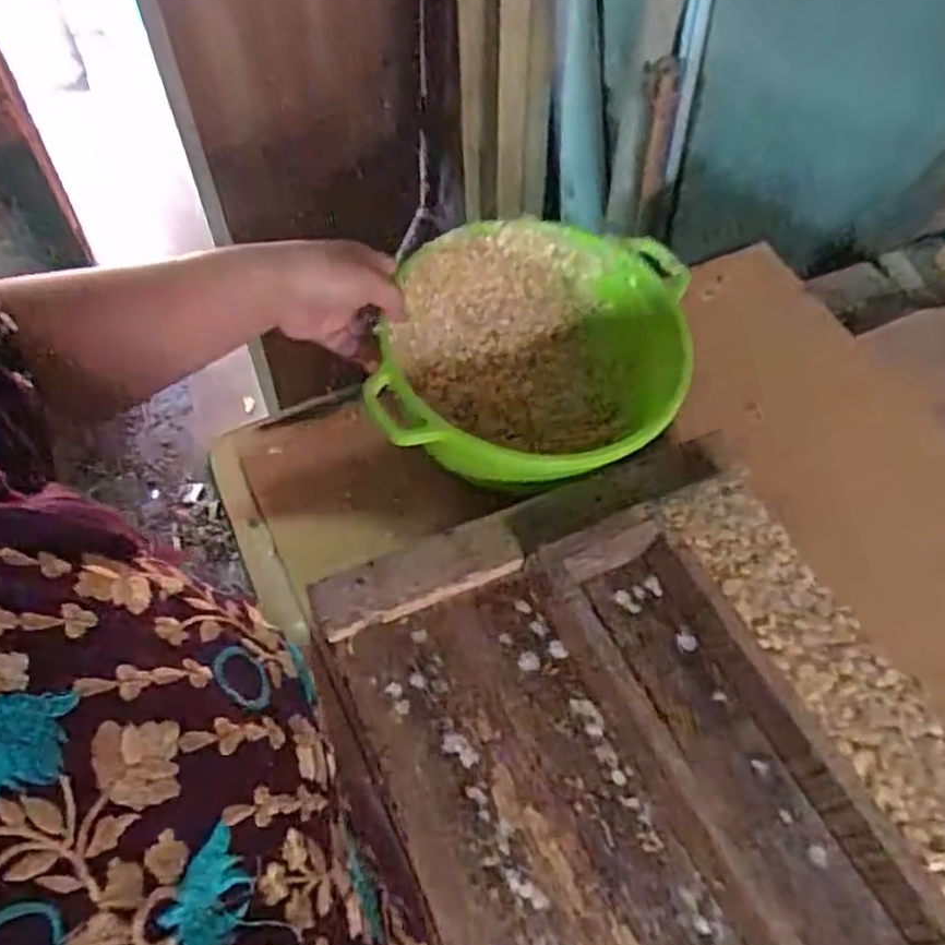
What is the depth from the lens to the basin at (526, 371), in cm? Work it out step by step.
Opposite edges: (362, 387), (689, 387)
Actual span across the line of sight ≈ 23.7 cm
Span in pixels = 689 - 362 = 327 px
Focal length ≈ 790 px
Depth = focal length × actual span / span in pixels = 790 × 23.7 / 327 = 57.3 cm
